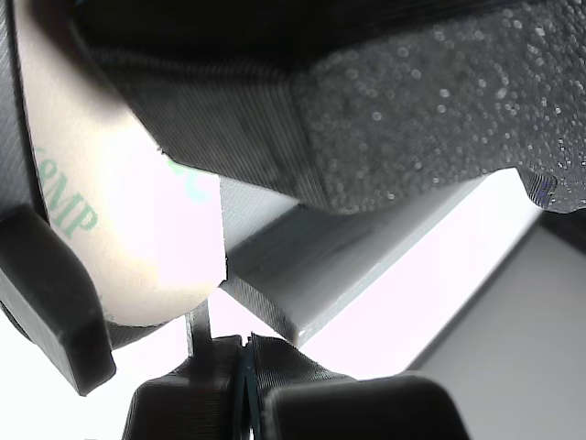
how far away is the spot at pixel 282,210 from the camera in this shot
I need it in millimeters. 130 millimeters
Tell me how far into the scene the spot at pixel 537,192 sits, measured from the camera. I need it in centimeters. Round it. 9 centimeters
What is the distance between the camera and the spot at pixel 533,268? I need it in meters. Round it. 0.88 meters
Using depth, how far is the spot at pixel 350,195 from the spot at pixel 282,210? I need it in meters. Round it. 0.06 meters
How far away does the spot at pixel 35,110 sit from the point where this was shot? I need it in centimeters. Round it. 7 centimeters
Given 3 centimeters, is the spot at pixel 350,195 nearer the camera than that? no
